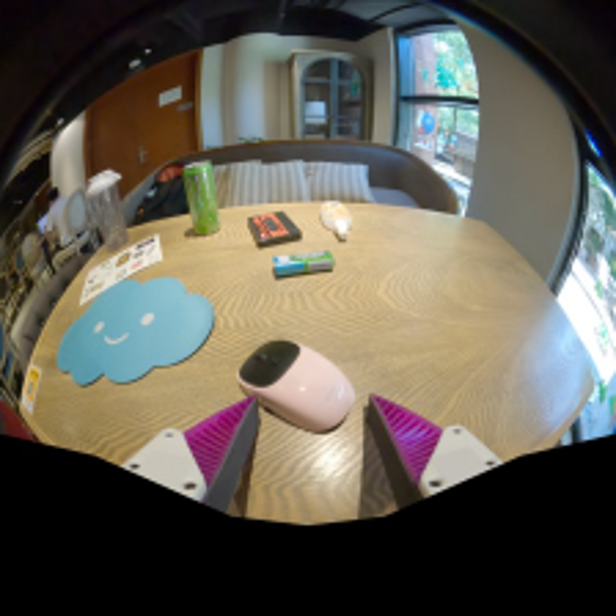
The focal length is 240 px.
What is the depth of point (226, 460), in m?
0.084
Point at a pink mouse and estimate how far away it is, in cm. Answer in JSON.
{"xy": [292, 380], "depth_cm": 18.4}
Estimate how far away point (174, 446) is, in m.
0.081
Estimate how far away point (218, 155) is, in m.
1.263
